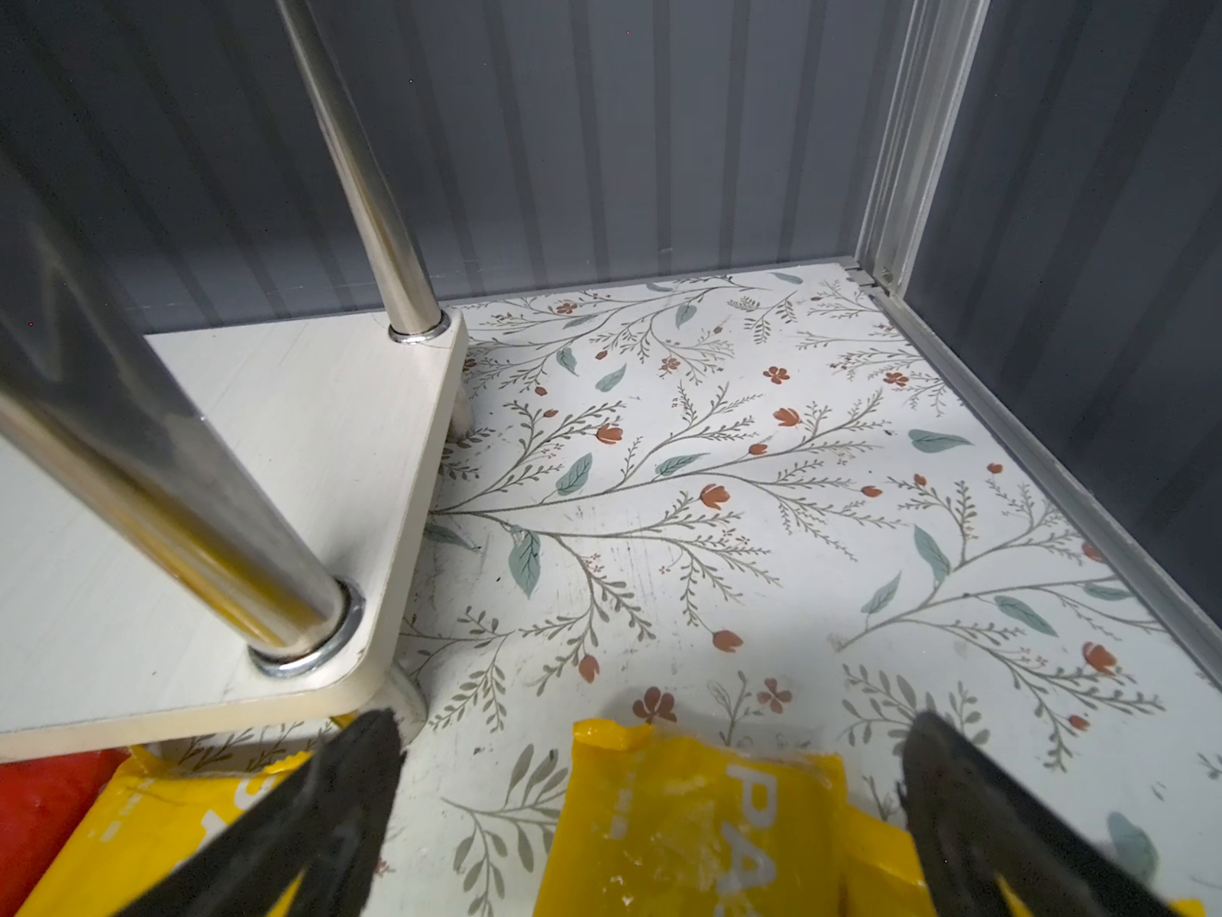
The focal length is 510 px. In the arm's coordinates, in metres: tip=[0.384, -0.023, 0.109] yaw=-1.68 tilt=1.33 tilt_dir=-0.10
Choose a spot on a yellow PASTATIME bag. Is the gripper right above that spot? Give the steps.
Yellow PASTATIME bag: pixel (694, 829)
Spot straight below the gripper: (651, 858)
Offset right in the image ~ 0.012 m
Offset up in the image ~ 0.005 m
Image right, in the arm's axes = (cos(yaw), sin(yaw)) = (cos(-1.68), sin(-1.68)) = (-0.109, -0.994)
Image up, in the arm's axes = (-sin(yaw), cos(yaw)) = (0.994, -0.109)
Move = offset right * image right + offset up * image up = 0.012 * (-0.109, -0.994) + 0.005 * (0.994, -0.109) = (0.004, -0.012) m
Goal = tip + move = (0.384, -0.023) + (0.004, -0.012) = (0.388, -0.035) m
Length of the move = sqrt(0.004**2 + (-0.012)**2) = 0.013 m
Lined up (within 0.02 m)? 0.013 < 0.02, so yes
